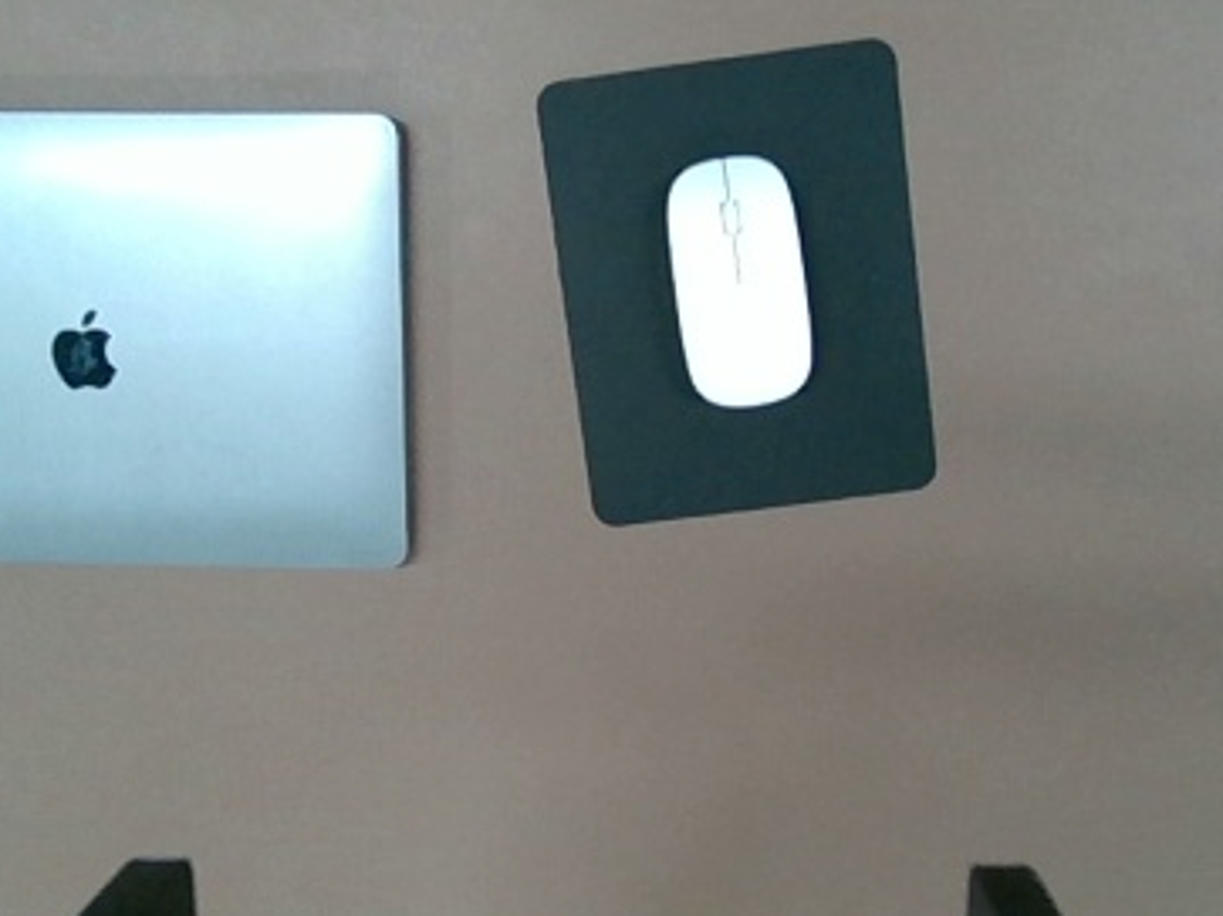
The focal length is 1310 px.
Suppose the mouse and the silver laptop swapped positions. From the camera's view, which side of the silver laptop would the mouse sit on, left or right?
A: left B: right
A
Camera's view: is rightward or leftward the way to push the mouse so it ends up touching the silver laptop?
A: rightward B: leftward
B
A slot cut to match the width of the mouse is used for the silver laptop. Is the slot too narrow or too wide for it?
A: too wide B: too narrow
B
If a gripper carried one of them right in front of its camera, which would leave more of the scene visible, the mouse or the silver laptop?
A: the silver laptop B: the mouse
B
